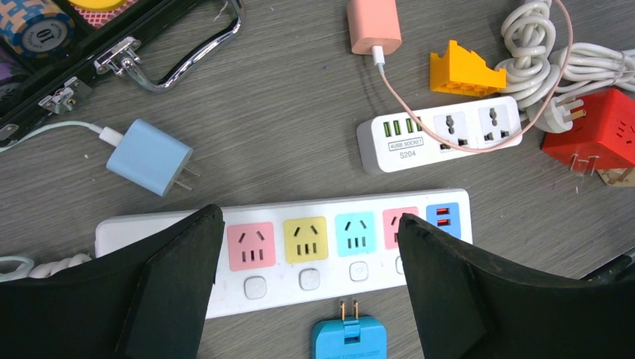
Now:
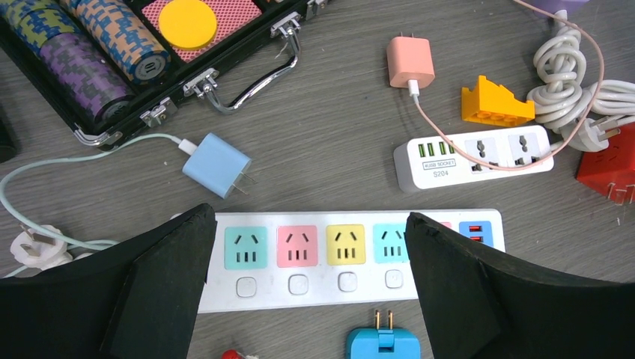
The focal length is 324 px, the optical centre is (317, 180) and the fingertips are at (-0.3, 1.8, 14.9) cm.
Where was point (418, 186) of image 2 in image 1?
[384, 170]
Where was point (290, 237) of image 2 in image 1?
[243, 237]
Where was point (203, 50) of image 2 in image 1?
[117, 11]
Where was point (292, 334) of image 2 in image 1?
[253, 334]
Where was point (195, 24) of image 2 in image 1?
out of view
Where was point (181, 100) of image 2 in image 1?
[96, 78]
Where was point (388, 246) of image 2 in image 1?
[352, 237]
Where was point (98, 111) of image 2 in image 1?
out of view
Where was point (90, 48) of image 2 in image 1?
out of view
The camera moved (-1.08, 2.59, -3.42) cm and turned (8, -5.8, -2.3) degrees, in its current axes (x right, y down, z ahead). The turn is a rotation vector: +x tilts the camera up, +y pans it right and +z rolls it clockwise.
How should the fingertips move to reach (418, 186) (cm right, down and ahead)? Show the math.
Match in image 1: (384, 170)
Lens distortion: small
Without the rotation = (384, 170) rotated by (-8, 5.8, 2.3) degrees = (419, 219)
Disparity in y = 219 - 186 = 33 px
Pixels from centre = 219 - 180 = 39 px
Depth = (focal length * move down - pixels from centre * move ahead) / disparity = (324 * 2.59 - 39 * (-3.42)) / 33 = (839.16 - (-133.38)) / 33 = 972.54 / 33 = 29.5 cm
Right of the camera = (x - centre x) * depth / focal length = (418 - 317) * 29.5 / 324 = 9.2 cm
Down from the camera = (y - centre y) * depth / focal length = (186 - 180) * 29.5 / 324 = 0.5 cm
From the fingertips = (right, down, depth) - fingertips = (9.2, 0.5, 29.5) - (-0.3, 1.8, 14.9) = (9.5, -1.3, 14.6) cm
Between the fingers? no
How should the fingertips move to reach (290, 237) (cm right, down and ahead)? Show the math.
Match in image 1: (243, 237)
Lens distortion: small
Without the rotation = (243, 237) rotated by (-8, 5.8, 2.3) degrees = (272, 281)
Disparity in y = 281 - 237 = 44 px
Pixels from centre = 281 - 180 = 101 px
Depth = (focal length * move down - pixels from centre * move ahead) / disparity = (324 * 2.59 - 101 * (-3.42)) / 44 = (839.16 - (-345.42)) / 44 = 1184.58 / 44 = 26.9 cm
Right of the camera = (x - centre x) * depth / focal length = (290 - 317) * 26.9 / 324 = -2.2 cm
Down from the camera = (y - centre y) * depth / focal length = (237 - 180) * 26.9 / 324 = 4.7 cm
From the fingertips = (right, down, depth) - fingertips = (-2.2, 4.7, 26.9) - (-0.3, 1.8, 14.9) = (-1.9, 2.9, 12.0) cm
Between the fingers? no
